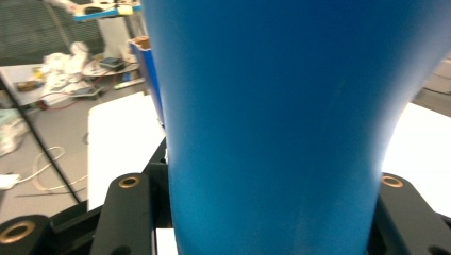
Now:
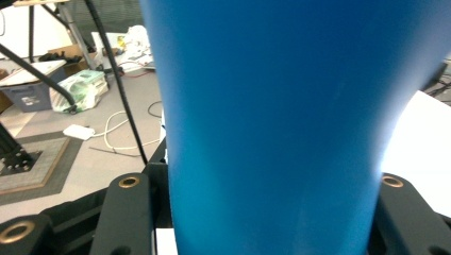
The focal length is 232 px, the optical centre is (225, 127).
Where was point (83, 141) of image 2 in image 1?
[6, 191]
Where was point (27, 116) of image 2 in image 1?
out of view
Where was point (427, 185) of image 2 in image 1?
hidden
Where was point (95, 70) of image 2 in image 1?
[9, 108]
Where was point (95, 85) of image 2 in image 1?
[12, 125]
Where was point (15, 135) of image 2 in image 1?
out of view
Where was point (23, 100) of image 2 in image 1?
out of view
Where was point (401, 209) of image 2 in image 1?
on the gripper
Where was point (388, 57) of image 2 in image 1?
on the gripper
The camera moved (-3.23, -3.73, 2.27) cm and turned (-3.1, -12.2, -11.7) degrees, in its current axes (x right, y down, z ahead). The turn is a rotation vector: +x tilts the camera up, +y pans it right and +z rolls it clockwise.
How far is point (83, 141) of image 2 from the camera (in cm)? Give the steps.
Match in image 1: (6, 191)
Lens distortion: small
Corrected for the turn = (6, 191) rotated by (3.1, 12.2, 11.7) degrees = (80, 135)
Disparity in y = 135 - 141 = -6 px, too small to triangulate
Estimated depth ≈ 153.8 cm
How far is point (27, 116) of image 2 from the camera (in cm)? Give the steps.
Match in image 1: out of view, so can't triangulate
Estimated depth ≈ 187.8 cm
